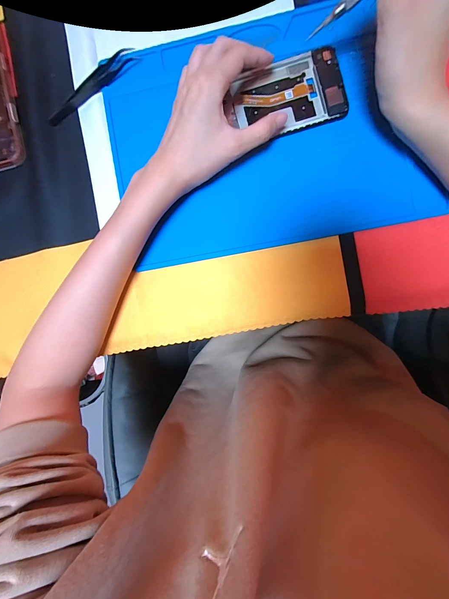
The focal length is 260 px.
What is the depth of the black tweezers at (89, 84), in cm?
27.2
